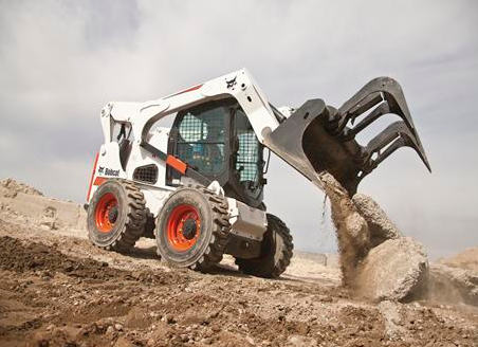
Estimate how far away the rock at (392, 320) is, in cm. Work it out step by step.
Edge pixels: (386, 300), (396, 339)
True size ≈ 31.6 cm
Size in the image = √((396 - 386)² + (339 - 300)²) = 40 px
Focal length ≈ 480 px
Depth = focal length × true size / size in the image = 480 × 31.6 / 40 = 379.2 cm
